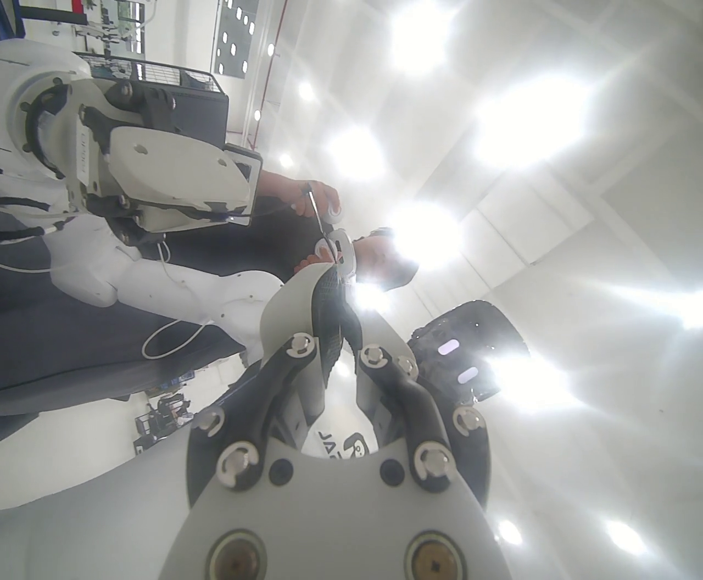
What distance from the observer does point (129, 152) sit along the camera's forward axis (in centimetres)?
9.4

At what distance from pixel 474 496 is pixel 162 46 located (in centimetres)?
878.6

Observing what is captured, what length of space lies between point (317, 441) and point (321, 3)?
8150 millimetres

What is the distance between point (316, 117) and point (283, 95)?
133.0 cm

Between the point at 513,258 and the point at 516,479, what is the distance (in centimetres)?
367.3

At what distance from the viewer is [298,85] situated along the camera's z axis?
6.50 m

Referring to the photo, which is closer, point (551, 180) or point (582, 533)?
point (582, 533)

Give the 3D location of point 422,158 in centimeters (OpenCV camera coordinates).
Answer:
(166.4, -269.3, 531.0)

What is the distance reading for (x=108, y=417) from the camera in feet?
13.25

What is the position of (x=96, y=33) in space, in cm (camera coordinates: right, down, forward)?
(-510.3, -532.8, 467.7)

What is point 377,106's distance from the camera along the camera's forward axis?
547.3cm

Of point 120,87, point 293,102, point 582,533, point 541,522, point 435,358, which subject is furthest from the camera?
point 293,102

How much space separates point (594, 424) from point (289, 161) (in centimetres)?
816.7

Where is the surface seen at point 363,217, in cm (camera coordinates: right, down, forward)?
(56.8, -182.2, 662.8)

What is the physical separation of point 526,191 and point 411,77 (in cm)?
304.1

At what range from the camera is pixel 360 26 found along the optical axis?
5.01 m

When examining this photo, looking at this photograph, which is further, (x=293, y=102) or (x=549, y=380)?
(x=293, y=102)

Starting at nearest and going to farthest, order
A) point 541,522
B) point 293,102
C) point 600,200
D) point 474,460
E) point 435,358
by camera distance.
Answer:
point 474,460 → point 435,358 → point 541,522 → point 600,200 → point 293,102

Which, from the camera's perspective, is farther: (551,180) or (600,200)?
(551,180)

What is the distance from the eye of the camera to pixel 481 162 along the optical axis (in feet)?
15.34

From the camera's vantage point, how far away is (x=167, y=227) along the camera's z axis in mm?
129

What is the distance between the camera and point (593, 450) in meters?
3.00

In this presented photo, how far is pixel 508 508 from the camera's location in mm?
3416
